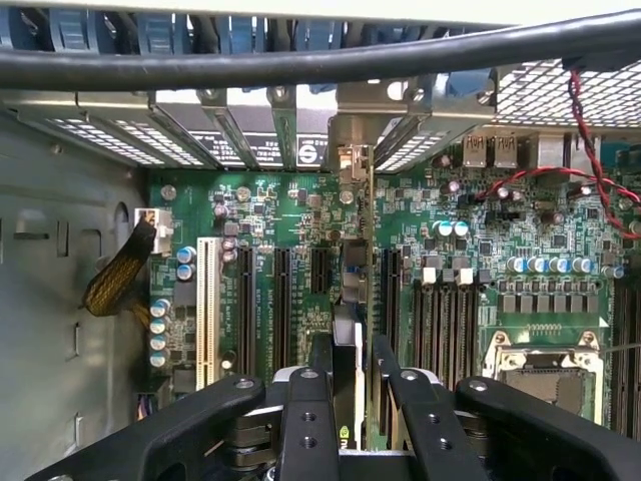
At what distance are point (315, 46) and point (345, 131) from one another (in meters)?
0.037

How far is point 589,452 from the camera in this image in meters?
0.074

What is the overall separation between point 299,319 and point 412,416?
0.143m

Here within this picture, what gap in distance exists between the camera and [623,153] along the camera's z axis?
0.230 meters

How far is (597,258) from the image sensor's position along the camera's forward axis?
235mm

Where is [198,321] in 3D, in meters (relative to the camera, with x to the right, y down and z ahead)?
(-0.065, 0.041, 0.212)

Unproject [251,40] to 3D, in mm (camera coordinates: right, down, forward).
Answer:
(-17, -52, 99)

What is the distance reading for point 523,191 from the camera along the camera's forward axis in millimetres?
232

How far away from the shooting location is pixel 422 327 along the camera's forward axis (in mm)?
228

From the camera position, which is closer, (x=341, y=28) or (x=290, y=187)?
(x=341, y=28)

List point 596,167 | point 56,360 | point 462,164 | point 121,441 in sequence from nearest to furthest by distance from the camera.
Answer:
point 121,441 < point 596,167 < point 56,360 < point 462,164

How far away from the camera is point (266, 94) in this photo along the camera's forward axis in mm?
114

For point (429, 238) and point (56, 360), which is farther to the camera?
point (429, 238)

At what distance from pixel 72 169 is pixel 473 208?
0.203 metres

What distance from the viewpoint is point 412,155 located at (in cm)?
17.2

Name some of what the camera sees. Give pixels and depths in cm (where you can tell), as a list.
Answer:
- green motherboard (269, 216): 22.5 cm
- gpu (353, 269)

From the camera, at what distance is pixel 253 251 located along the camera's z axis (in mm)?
222

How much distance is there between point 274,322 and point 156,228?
0.082 meters
